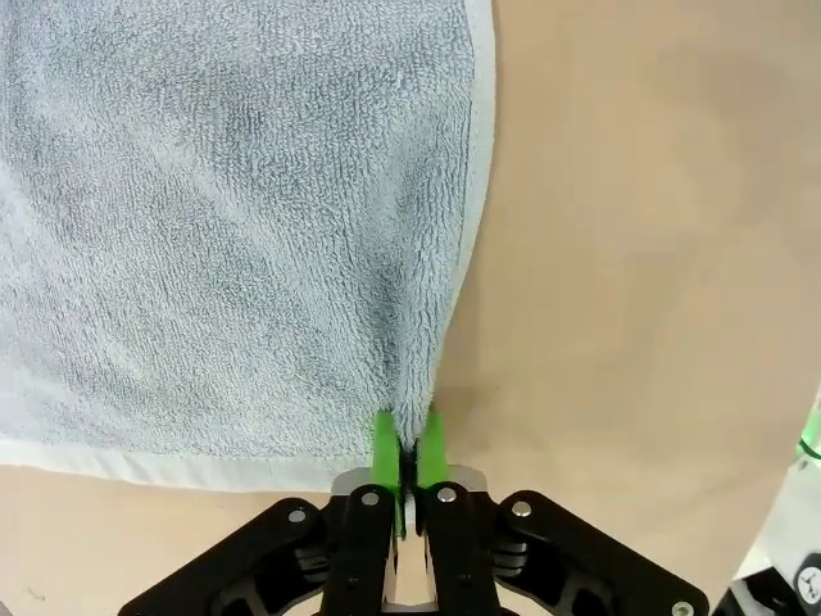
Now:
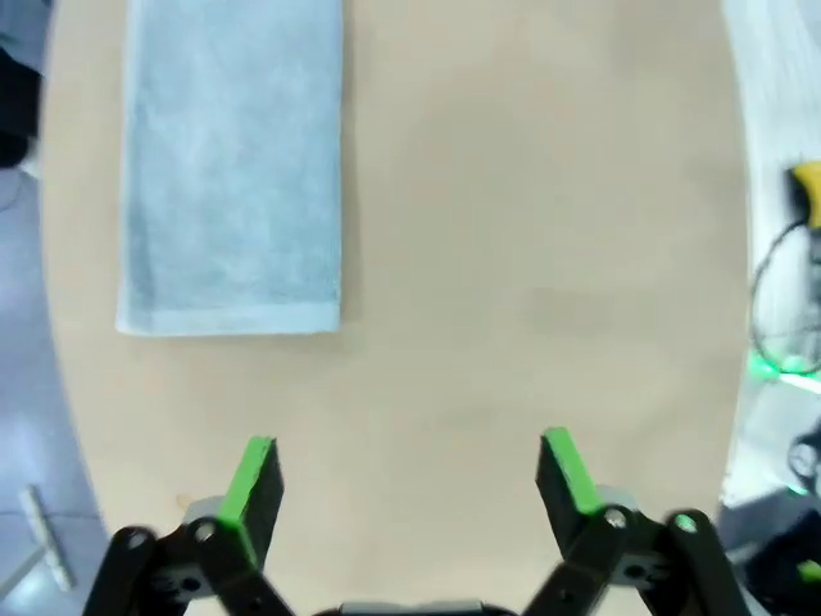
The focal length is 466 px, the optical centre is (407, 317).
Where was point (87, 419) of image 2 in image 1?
out of view
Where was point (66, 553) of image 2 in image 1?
hidden
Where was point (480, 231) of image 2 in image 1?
[253, 378]
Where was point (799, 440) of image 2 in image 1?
[812, 559]
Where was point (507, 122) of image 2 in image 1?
[293, 136]
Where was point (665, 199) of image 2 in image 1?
[687, 297]
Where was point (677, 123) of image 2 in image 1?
[741, 120]
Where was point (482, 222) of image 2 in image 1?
[256, 362]
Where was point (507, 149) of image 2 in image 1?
[294, 203]
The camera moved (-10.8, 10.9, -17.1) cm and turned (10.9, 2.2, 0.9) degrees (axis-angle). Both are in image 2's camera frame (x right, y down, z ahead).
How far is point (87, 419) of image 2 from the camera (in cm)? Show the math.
Same point in image 1: out of view, so can't triangulate
Depth by eye ≈ 33.1 cm
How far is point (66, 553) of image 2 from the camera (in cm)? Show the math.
Same point in image 1: hidden, so can't triangulate
Depth by eye ≈ 136.8 cm
